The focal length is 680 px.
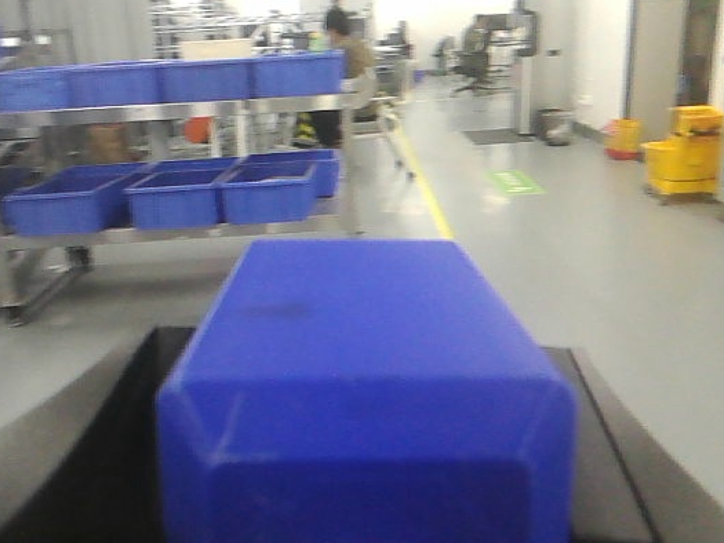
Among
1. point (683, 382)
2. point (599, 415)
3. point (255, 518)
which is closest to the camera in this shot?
point (255, 518)

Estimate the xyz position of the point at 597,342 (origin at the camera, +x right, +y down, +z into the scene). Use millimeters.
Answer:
(844, 254, 2488)

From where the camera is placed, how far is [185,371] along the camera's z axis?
76mm

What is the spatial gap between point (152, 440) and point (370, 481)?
0.139 ft

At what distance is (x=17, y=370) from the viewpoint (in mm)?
2331

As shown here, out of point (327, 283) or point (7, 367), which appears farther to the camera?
point (7, 367)

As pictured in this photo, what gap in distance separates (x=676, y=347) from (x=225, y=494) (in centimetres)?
261.5

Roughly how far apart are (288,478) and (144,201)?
7.963ft

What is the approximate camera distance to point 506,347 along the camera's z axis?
0.081 metres

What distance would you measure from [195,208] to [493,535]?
7.916 feet

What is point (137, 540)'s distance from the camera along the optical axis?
0.091 meters

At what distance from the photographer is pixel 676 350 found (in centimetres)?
240.3

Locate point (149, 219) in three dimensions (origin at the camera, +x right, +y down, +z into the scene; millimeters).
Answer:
(-755, -183, 2394)

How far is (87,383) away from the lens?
93mm

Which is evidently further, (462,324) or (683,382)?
(683,382)

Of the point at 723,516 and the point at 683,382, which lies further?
the point at 683,382

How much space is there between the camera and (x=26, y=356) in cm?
243.0

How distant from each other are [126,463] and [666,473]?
6.8 cm

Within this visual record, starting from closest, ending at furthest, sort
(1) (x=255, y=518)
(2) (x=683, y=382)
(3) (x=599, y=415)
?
(1) (x=255, y=518)
(3) (x=599, y=415)
(2) (x=683, y=382)

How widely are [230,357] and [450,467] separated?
0.091ft

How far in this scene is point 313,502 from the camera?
0.069 metres

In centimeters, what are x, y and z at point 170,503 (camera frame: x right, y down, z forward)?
(-2.2, 2.6, 7.8)

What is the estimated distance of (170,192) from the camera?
7.907ft
